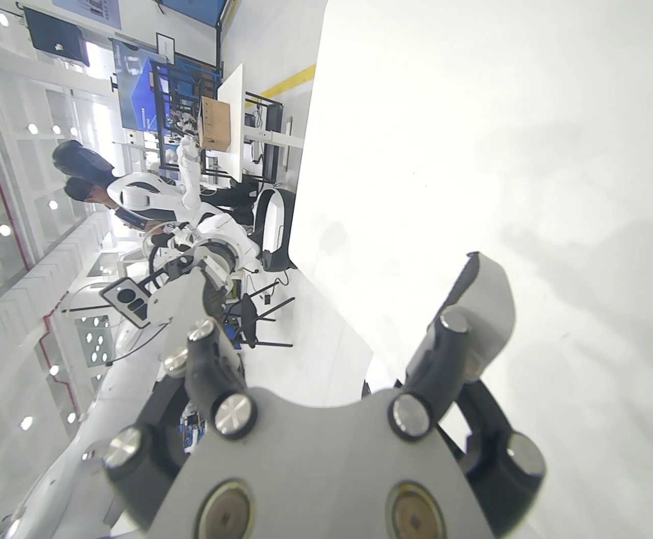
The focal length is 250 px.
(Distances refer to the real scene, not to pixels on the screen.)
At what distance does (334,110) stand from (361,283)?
346 mm

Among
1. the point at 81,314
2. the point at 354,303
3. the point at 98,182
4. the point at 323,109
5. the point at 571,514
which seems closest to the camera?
the point at 571,514

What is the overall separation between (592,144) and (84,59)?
6.027m

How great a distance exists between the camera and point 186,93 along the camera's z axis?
3884 millimetres

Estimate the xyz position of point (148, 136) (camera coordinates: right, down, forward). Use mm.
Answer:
(-3535, -2333, 4411)

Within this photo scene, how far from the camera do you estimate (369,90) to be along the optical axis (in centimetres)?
37.7

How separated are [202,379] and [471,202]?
28.3 centimetres

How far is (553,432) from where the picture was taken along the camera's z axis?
7.87 inches

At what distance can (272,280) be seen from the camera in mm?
2872

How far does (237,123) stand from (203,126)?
0.274 m

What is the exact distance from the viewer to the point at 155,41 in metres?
3.726

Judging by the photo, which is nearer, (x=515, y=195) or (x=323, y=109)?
(x=515, y=195)

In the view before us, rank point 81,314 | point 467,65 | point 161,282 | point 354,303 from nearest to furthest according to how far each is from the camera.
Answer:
point 467,65 < point 161,282 < point 354,303 < point 81,314

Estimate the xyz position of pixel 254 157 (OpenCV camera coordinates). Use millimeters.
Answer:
(-975, -1290, 2968)

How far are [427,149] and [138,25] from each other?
571.2 cm

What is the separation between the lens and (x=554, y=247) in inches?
7.79

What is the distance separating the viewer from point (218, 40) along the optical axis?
162.72 inches

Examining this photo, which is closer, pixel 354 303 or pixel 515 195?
pixel 515 195

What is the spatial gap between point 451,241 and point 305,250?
0.371m

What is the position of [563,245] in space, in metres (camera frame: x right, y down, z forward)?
(0.195, -0.009, 0.193)

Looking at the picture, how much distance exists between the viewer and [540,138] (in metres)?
0.203

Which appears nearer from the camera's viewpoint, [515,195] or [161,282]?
[515,195]

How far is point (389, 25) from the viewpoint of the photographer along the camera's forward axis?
1.106 ft
